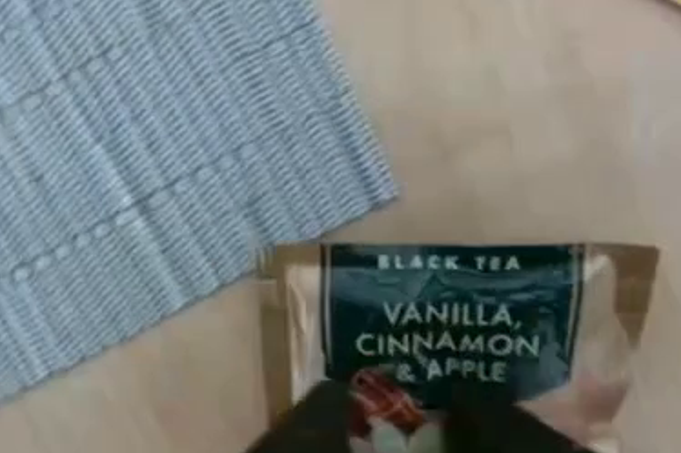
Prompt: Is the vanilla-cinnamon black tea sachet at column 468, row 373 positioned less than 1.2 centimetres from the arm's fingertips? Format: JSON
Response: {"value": false}

